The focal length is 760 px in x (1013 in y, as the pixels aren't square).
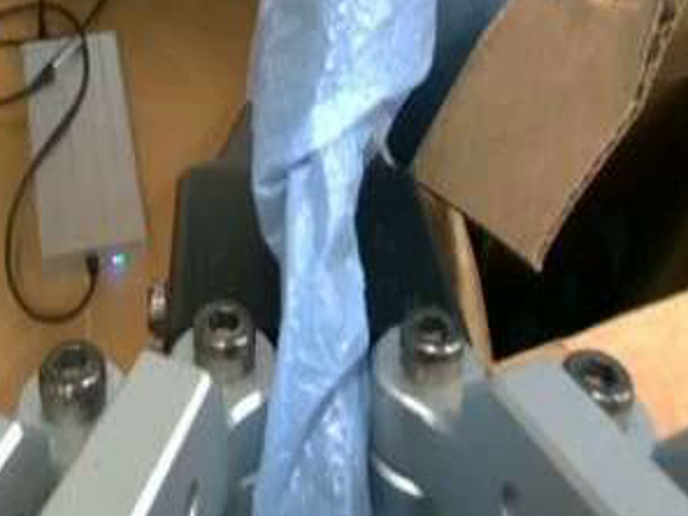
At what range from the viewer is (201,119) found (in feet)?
3.58

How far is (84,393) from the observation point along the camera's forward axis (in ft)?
0.29

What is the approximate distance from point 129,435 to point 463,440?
0.130ft

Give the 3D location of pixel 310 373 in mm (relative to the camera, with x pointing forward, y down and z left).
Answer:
(96, 11, 4)

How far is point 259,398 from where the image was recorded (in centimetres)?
9.6

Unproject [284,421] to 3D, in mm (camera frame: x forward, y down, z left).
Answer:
(94, 15, 8)

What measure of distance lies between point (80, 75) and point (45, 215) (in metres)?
0.17

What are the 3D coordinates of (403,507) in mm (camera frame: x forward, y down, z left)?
(102, 24, -7)

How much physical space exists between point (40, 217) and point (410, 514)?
0.94 meters

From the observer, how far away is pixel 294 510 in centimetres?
9.3

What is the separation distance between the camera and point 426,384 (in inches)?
3.91

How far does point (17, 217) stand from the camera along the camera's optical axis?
0.95 m

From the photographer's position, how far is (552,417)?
0.278 feet

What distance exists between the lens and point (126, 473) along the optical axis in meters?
0.07

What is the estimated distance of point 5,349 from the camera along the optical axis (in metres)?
0.90
